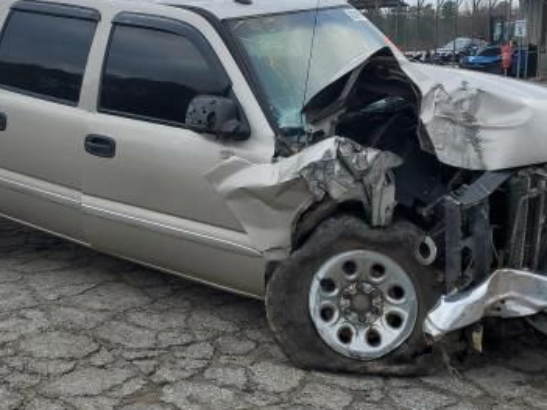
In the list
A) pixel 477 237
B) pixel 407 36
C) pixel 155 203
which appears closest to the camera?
pixel 477 237

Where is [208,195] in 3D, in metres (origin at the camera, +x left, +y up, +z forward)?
(0.33, 0.05, 4.25)

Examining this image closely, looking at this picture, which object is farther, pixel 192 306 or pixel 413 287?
pixel 192 306

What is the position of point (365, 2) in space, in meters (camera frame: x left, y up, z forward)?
(-3.61, 7.98, 33.03)

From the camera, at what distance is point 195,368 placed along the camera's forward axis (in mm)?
4082

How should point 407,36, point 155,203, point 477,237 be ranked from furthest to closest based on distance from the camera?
point 407,36 > point 155,203 > point 477,237

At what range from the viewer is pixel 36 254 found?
229 inches

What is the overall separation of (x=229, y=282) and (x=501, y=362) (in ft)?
4.61

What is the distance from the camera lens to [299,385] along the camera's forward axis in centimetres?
393

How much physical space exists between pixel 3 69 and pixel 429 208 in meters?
2.86

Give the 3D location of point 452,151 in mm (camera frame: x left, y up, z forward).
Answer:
(-802, 239, 3818)

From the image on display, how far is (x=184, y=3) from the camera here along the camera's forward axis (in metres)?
4.58

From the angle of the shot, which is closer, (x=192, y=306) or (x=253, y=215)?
(x=253, y=215)

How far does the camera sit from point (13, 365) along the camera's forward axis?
13.2ft

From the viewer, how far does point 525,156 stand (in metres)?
3.79

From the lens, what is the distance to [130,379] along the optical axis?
3925 mm

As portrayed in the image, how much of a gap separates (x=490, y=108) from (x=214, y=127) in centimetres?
129

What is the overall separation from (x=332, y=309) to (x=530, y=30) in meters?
26.4

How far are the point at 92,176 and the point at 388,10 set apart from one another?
99.6 ft

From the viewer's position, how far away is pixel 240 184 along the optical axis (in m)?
4.09

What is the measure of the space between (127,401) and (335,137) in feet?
4.97

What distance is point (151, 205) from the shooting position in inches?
176

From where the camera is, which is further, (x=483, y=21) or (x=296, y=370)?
(x=483, y=21)
